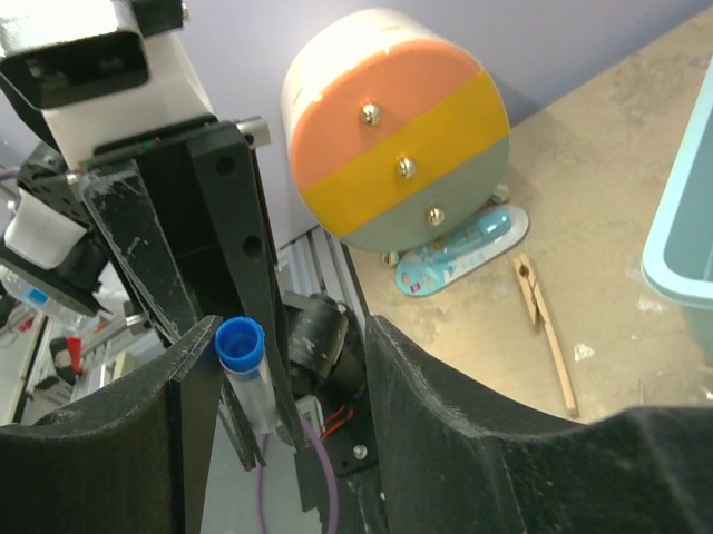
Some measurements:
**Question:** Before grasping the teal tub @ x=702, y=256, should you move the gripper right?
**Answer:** yes

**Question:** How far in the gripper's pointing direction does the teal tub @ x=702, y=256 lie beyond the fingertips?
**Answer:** 15.5 cm along the approach axis.

